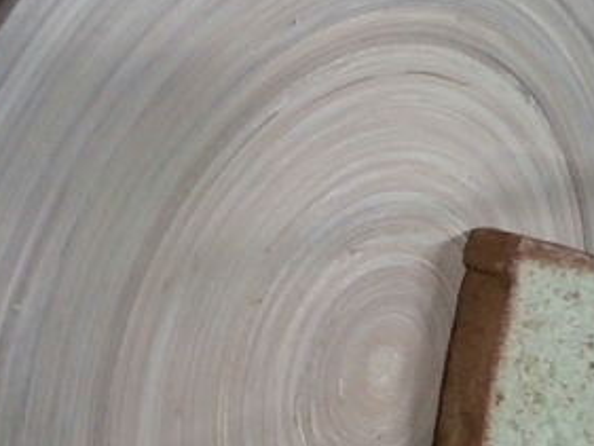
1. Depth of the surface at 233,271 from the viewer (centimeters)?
It's 17.7 centimeters away.
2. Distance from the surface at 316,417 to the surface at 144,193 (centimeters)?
Just about 8.6 centimeters.
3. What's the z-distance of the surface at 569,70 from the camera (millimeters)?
Roughly 234 millimeters.
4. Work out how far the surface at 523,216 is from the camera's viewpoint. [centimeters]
24.1 centimeters from the camera.
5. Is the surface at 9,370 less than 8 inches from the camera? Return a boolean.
true
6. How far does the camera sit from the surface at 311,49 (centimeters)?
Its depth is about 17.8 centimeters.
